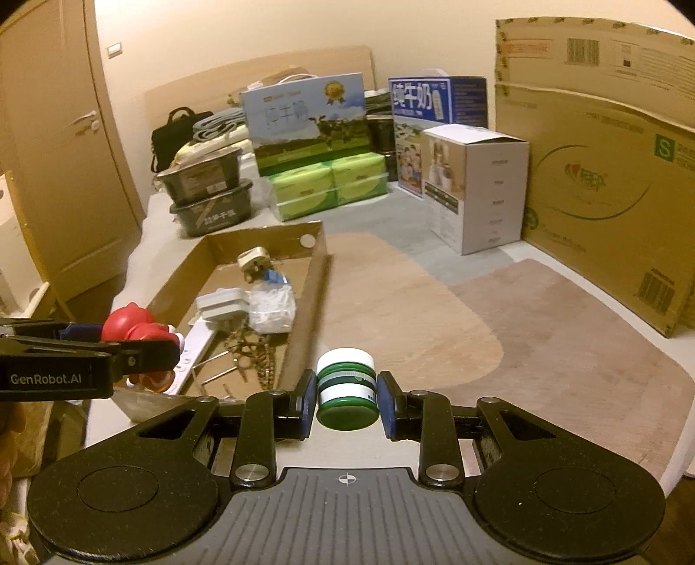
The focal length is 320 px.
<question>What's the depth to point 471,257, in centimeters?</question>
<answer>49.3 centimeters</answer>
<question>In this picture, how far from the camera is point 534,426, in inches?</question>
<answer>2.8 inches</answer>
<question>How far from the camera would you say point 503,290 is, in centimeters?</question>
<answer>41.9 centimeters</answer>
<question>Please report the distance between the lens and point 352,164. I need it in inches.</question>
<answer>26.5 inches</answer>
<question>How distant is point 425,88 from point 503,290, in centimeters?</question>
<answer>41.5 centimeters</answer>
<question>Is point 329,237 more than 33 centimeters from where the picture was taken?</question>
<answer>yes</answer>
